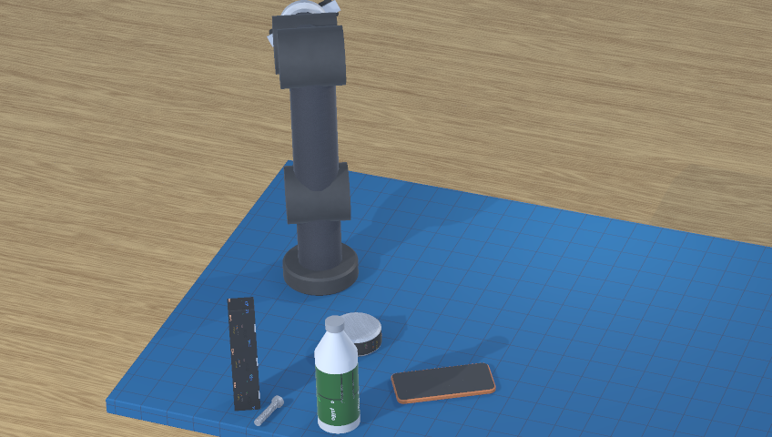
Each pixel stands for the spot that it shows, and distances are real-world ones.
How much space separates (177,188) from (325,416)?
7.379 feet

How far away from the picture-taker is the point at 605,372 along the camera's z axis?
480.2 centimetres

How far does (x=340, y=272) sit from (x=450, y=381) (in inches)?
13.15

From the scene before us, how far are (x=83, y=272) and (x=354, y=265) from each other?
1.671 m

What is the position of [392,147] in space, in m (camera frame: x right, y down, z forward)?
(0.016, -0.168, 6.986)

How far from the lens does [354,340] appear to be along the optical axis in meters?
4.838

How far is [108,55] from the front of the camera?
7.388 meters

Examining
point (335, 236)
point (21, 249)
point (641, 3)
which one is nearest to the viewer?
point (335, 236)

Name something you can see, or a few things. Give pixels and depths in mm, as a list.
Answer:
- phone [442, 383]: 4774 mm
- bolt [269, 410]: 4719 mm

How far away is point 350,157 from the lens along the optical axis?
6954 millimetres

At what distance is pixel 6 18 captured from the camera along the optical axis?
7.558m

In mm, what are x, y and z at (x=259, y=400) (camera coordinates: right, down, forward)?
(-201, 289, 4732)

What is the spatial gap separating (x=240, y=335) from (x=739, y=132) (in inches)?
102.25

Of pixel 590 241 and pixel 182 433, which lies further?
pixel 182 433

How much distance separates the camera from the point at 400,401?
15.558 feet

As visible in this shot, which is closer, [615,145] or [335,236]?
[335,236]

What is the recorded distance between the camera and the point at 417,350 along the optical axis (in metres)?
4.866

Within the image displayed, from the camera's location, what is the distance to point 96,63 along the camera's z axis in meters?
7.355
